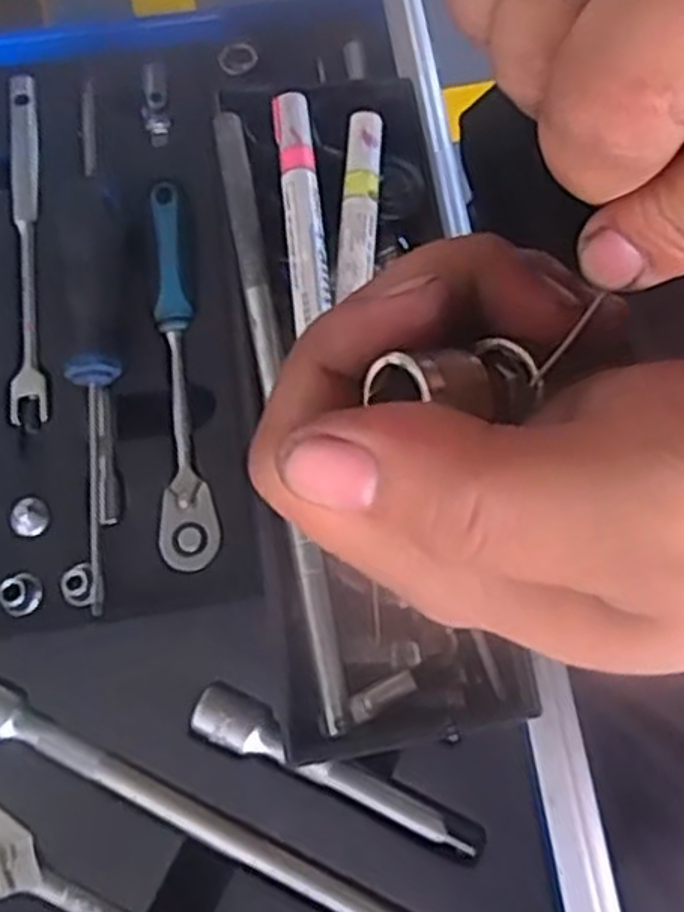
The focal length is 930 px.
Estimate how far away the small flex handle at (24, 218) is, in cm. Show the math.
Endpoints: (29, 74), (29, 432)
Physical size ≈ 17.4 cm
Size in the image = 432 − 74 = 358 px
Distance from the camera = focal length × physical size / size in the image = 930 × 17.4 / 358 = 45.2 cm
